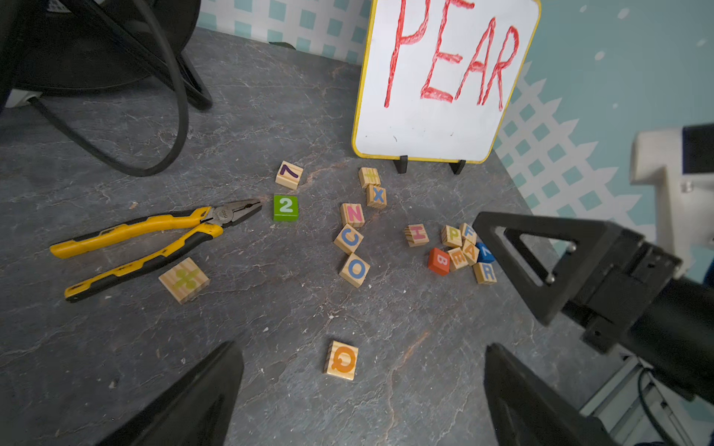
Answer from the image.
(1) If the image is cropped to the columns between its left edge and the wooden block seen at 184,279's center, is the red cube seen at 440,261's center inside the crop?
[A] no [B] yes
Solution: A
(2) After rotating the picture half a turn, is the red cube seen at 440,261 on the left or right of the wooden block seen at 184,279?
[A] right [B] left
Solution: B
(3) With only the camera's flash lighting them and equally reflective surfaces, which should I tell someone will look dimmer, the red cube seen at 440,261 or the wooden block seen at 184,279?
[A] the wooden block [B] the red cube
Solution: B
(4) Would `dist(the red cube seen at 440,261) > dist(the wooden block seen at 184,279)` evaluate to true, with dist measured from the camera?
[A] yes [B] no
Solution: A
